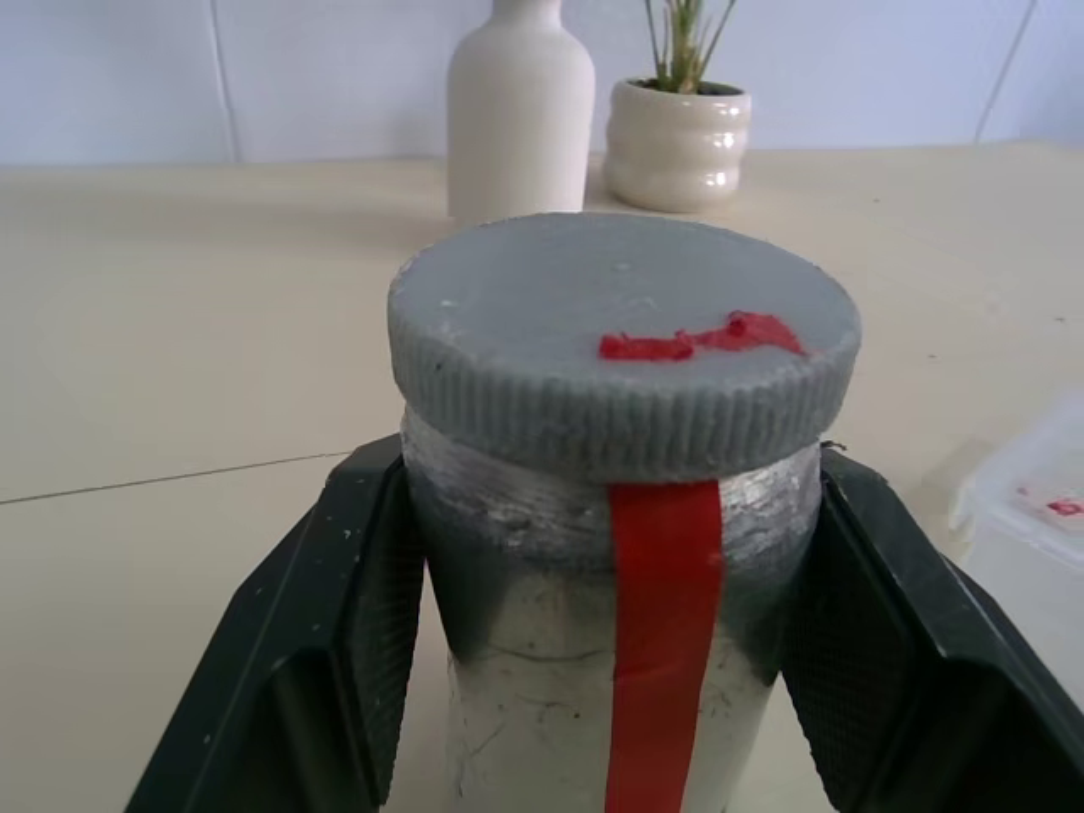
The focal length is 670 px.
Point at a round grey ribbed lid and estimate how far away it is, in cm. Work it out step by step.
Pixel: (502, 312)
Edge pixels: (390, 338), (854, 358)
Apparent span = √((854 - 390)² + (358 - 338)²) = 464 px
Actual span ≈ 4.4 cm
Depth = focal length × actual span / apparent span = 670 × 4.4 / 464 = 6.4 cm
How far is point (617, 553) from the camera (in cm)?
6.0
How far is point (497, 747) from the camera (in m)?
0.08
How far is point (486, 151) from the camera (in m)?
0.36
